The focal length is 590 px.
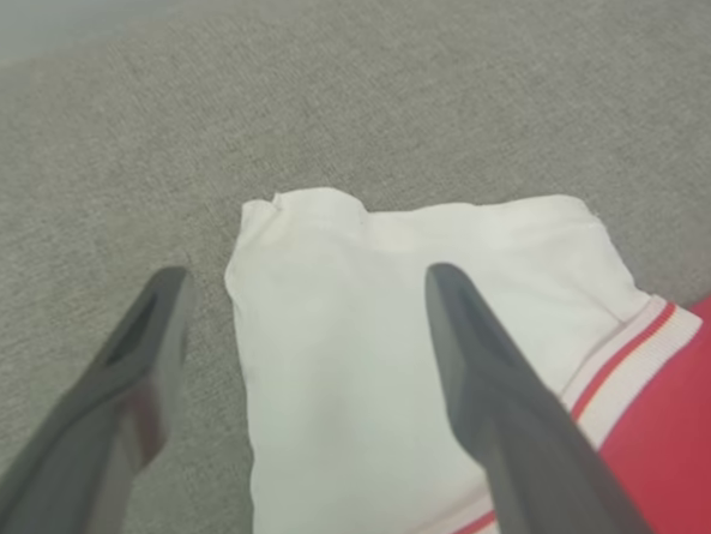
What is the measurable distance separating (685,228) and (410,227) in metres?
0.112

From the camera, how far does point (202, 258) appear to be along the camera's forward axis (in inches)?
8.30

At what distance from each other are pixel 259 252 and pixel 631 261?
140mm

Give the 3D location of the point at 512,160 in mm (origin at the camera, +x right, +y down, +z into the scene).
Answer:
(64, -44, 242)

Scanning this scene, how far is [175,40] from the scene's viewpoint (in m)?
0.262

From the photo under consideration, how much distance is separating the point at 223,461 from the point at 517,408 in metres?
0.131

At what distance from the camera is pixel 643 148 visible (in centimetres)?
25.2

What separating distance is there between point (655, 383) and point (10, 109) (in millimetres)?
269

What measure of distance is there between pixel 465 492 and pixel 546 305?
0.067 metres

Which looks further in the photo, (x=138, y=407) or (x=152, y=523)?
(x=152, y=523)

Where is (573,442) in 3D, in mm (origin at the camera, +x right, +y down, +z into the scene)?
(26, 21, 72)

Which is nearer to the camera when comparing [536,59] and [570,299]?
[570,299]

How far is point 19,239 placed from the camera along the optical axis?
0.209m

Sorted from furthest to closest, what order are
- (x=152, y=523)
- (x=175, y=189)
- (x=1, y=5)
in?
1. (x=1, y=5)
2. (x=175, y=189)
3. (x=152, y=523)

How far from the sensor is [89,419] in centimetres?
7.4

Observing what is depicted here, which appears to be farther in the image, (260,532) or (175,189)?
(175,189)

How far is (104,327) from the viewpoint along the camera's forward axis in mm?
197

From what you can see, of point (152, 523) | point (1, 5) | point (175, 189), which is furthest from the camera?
point (1, 5)

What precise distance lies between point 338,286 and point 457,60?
12.9 centimetres

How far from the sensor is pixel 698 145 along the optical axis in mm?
256

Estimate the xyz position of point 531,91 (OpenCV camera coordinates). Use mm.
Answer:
(78, -78, 259)

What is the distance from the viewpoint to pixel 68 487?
0.218 ft

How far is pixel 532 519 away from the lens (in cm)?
6.6
